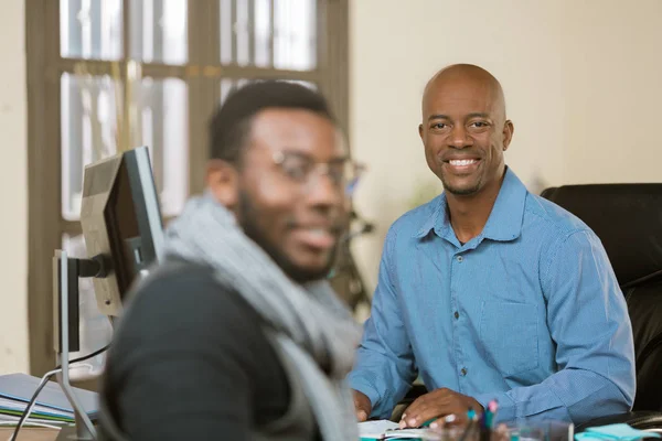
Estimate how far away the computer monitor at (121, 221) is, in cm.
241.3
